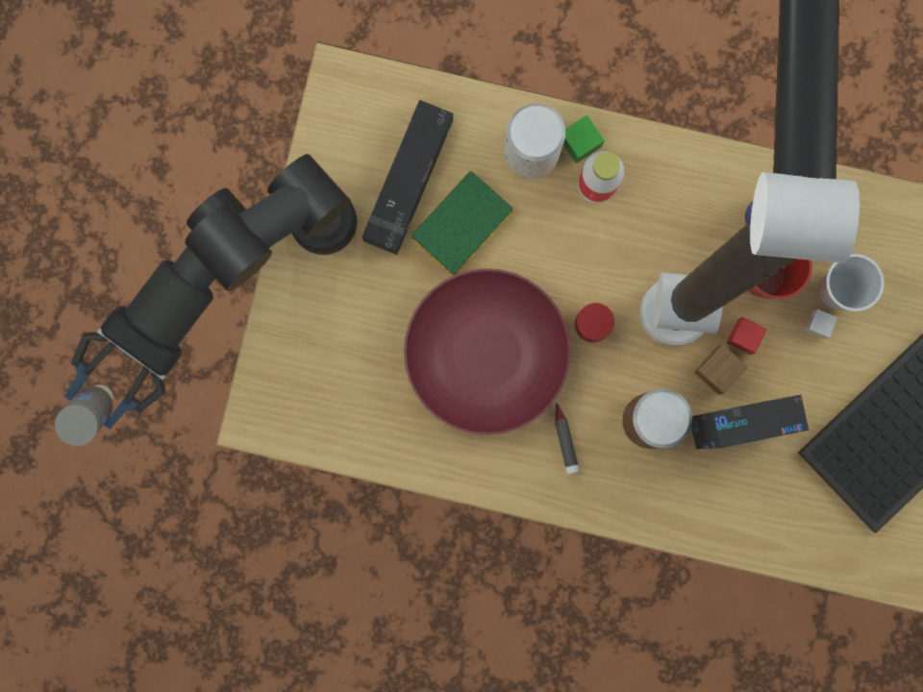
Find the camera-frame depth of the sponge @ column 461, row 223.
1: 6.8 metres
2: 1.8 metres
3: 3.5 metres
2
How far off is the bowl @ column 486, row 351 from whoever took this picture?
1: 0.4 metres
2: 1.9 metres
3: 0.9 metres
2
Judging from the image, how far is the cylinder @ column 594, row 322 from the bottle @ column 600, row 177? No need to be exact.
0.2 metres
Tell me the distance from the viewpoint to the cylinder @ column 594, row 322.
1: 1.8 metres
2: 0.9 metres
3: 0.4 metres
1
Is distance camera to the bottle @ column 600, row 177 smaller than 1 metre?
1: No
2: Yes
1
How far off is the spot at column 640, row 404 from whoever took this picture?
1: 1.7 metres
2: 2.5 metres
1
